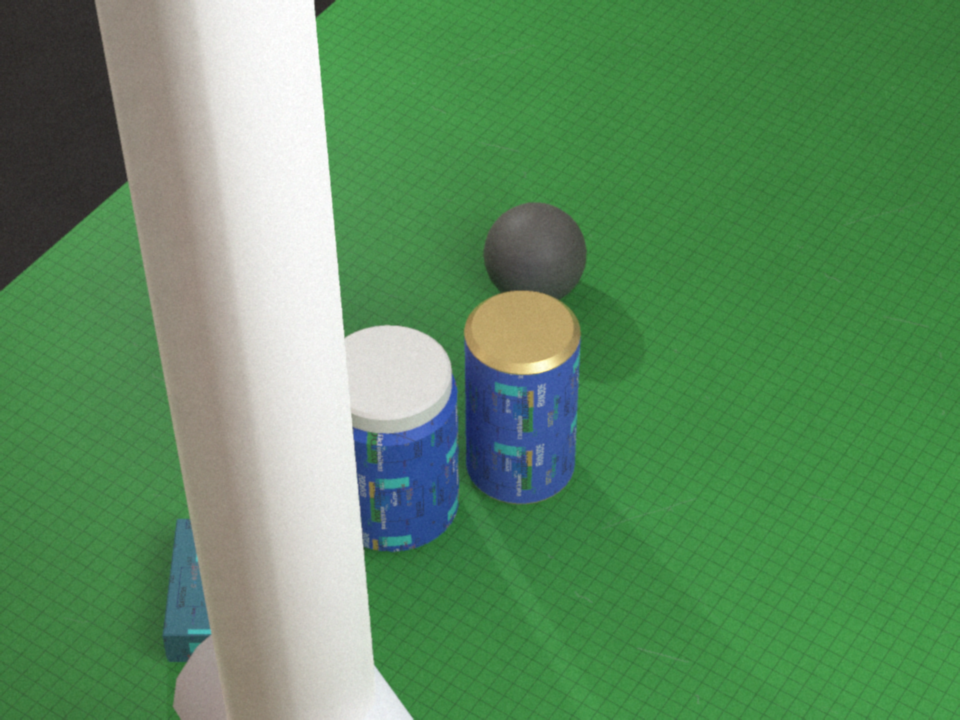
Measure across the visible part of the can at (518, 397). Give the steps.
True size ≈ 6.5 cm
Edges: (465, 397), (577, 397)
Size in the image = 577 - 465 = 112 px
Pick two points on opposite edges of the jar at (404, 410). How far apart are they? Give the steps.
True size ≈ 13.2 cm
Edges: (397, 326), (417, 546)
Size in the image = √((417 - 397)² + (546 - 326)²) = 221 px
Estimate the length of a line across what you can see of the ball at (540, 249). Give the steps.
True size ≈ 6.4 cm
Edges: (485, 243), (586, 255)
Size in the image = √((586 - 485)² + (255 - 243)²) = 102 px
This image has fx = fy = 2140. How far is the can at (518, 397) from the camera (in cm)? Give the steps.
Depth = focal length × true size / size in the image = 2140 × 6.5 / 112 = 124.2 cm
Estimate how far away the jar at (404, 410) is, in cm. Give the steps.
Depth = focal length × true size / size in the image = 2140 × 13.2 / 221 = 127.8 cm
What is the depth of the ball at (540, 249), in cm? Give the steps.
Depth = focal length × true size / size in the image = 2140 × 6.4 / 102 = 134.3 cm
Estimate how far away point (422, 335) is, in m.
1.211
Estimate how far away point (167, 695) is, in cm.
118.7
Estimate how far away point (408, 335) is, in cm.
121.1
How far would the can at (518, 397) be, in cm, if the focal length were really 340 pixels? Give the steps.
Depth = focal length × true size / size in the image = 340 × 6.5 / 112 = 19.7 cm
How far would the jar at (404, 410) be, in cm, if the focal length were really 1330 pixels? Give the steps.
Depth = focal length × true size / size in the image = 1330 × 13.2 / 221 = 79.4 cm
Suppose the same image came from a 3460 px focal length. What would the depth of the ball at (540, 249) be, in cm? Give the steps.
Depth = focal length × true size / size in the image = 3460 × 6.4 / 102 = 217.1 cm
